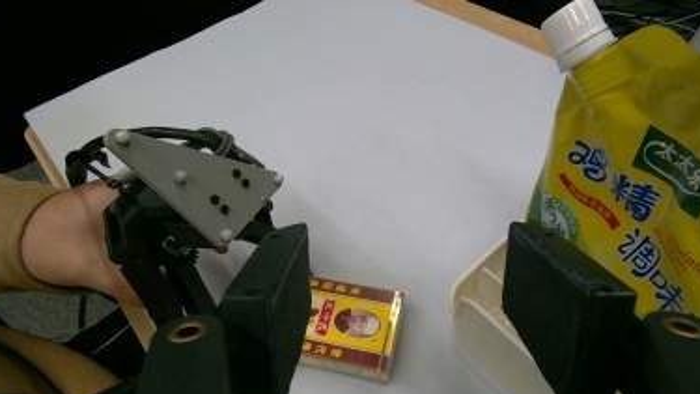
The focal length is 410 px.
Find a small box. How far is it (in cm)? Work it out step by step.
Position in the image: (357, 312)
Edge pixels: (345, 372), (359, 286)
Span in the image = √((359 − 345)² + (372 − 286)²) = 87 px
Real span ≈ 6.0 cm
Depth = focal length × real span / span in the image = 410 × 6.0 / 87 = 28.3 cm
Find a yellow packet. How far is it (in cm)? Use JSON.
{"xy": [652, 193], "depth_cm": 16.1}
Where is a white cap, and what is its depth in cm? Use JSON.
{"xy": [577, 32], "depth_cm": 15.2}
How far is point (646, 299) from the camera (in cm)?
17.6
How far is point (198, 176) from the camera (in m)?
0.203
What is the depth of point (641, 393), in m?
0.067
